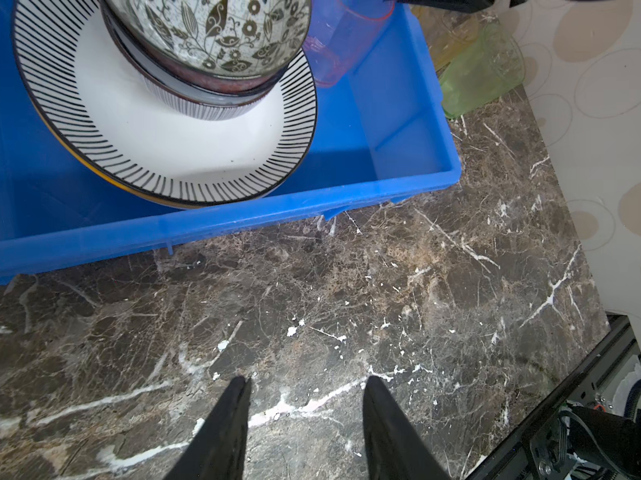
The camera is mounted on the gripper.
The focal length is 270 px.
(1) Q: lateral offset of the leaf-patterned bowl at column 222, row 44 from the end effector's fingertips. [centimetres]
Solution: 5.8 centimetres left
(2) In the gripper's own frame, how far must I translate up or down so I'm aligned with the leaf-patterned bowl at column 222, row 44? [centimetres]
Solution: 11.9 centimetres up
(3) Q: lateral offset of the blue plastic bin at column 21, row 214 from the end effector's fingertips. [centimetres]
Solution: 20.0 centimetres left
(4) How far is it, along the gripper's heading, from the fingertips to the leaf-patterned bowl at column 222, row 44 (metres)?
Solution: 0.176 metres
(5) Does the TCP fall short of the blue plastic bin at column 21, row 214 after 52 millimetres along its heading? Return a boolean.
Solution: true
